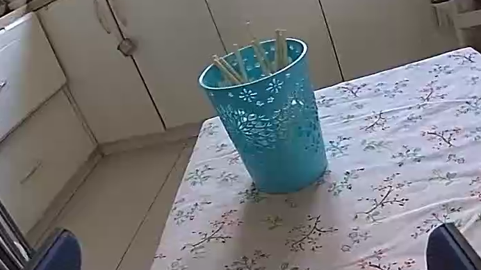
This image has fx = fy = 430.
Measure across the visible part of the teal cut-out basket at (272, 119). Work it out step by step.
Physical size ~ 18.9 cm
Opposite edges: (250, 46), (278, 192)
Apparent size = sqrt((278 - 250)**2 + (192 - 46)**2) = 149 px
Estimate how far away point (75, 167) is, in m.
1.689
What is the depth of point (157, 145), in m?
1.783
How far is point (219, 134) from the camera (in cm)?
71.1
